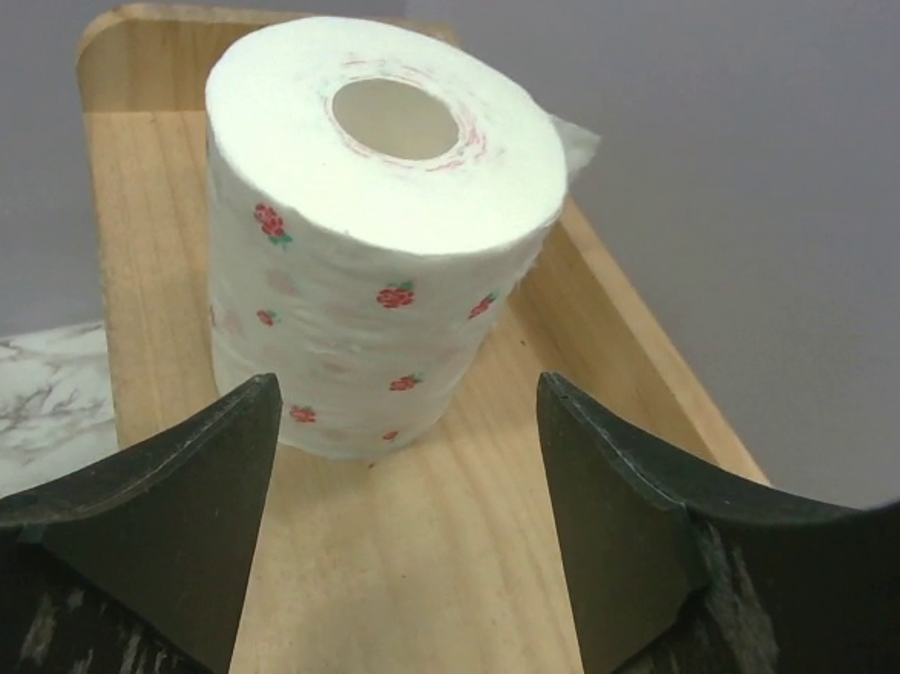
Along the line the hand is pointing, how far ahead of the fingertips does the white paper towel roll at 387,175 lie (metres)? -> Estimated 0.047 metres.
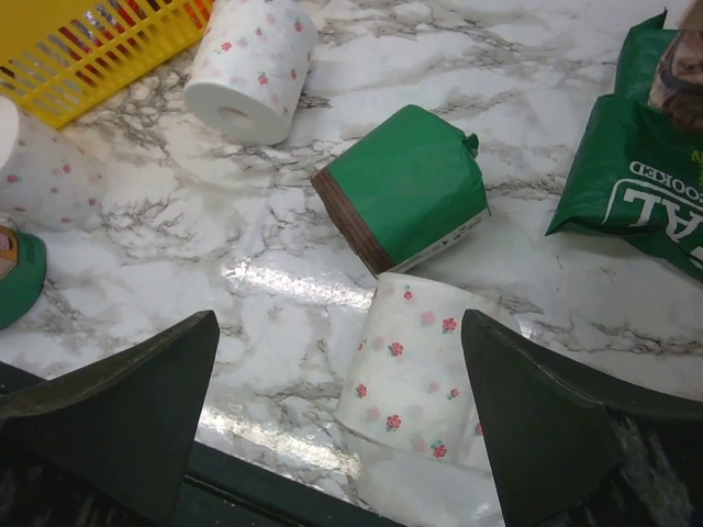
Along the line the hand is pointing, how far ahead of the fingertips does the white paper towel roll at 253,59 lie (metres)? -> Estimated 0.321 metres.
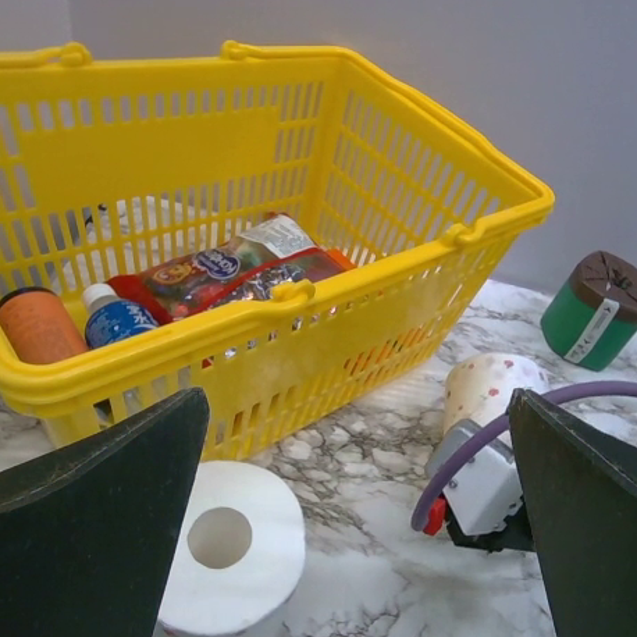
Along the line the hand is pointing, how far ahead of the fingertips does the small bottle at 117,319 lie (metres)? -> Estimated 0.243 metres.
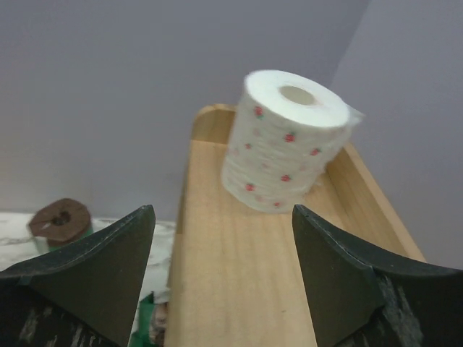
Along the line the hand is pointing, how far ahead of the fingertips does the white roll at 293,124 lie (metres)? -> Estimated 0.107 metres.
